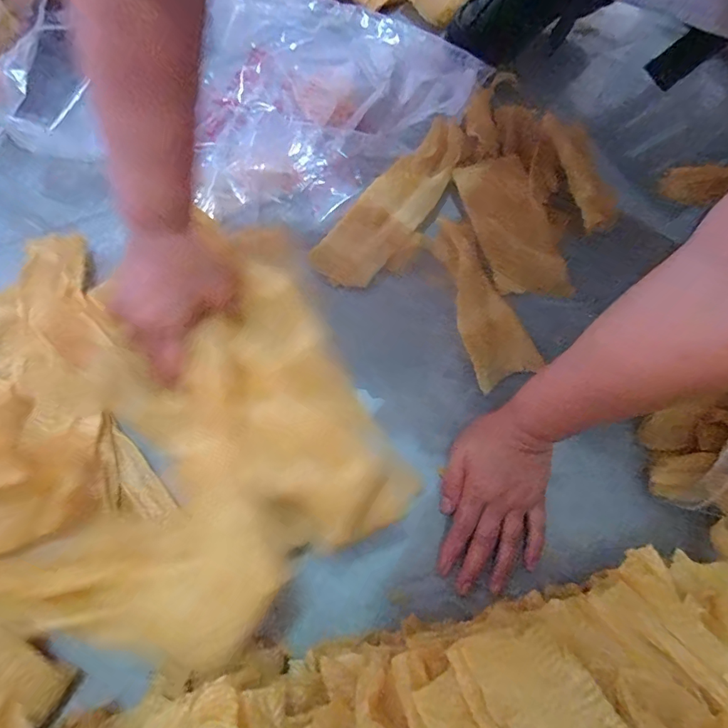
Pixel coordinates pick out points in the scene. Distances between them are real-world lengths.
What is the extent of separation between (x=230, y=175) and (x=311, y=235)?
13.1cm

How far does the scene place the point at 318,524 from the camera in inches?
13.24

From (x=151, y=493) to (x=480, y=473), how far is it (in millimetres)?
311

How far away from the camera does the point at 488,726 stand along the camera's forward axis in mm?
232

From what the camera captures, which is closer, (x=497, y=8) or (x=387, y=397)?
(x=387, y=397)

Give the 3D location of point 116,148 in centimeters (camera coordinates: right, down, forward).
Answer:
(-17.7, -15.4, 30.6)

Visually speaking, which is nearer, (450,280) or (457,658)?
(457,658)

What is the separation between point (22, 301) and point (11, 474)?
20.9cm

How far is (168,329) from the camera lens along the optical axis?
0.371 m

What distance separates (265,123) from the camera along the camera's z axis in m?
0.545

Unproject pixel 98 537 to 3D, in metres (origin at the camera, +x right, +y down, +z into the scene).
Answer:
(-0.228, 0.149, 0.367)

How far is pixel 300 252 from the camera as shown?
0.466 m

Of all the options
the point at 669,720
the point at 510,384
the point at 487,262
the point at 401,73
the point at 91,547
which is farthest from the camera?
the point at 401,73

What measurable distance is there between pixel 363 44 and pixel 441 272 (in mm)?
372

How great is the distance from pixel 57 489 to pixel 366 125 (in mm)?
520

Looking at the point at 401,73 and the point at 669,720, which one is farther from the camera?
the point at 401,73

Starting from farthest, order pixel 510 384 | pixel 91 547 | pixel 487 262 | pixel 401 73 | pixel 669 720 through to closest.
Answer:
pixel 401 73, pixel 487 262, pixel 510 384, pixel 91 547, pixel 669 720

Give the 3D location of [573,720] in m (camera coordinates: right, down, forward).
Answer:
(0.114, 0.194, 0.233)

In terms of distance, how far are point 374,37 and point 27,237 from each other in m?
0.524

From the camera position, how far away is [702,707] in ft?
0.780

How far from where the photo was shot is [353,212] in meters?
0.499

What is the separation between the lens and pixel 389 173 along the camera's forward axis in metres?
0.513

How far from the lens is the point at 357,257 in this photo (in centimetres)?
47.7
